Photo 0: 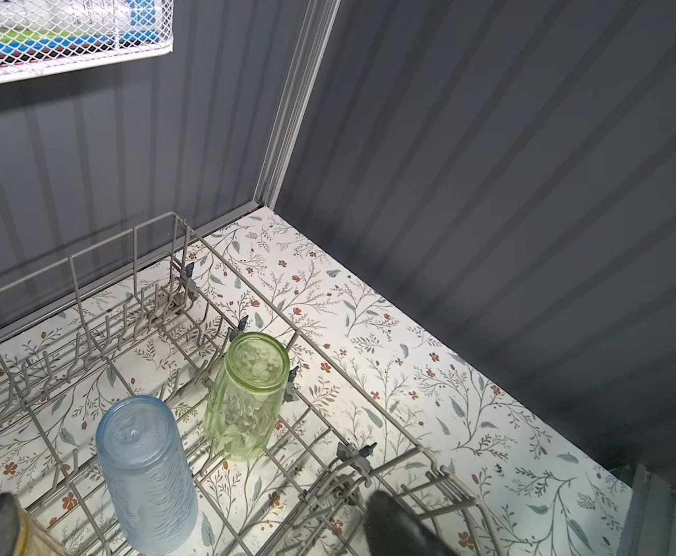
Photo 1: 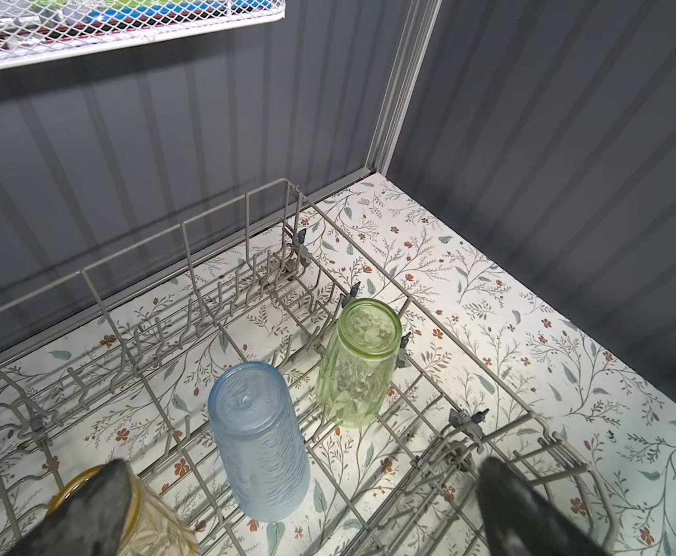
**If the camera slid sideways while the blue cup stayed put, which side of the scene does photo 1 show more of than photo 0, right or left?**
Left

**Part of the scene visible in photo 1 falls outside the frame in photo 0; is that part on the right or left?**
Left

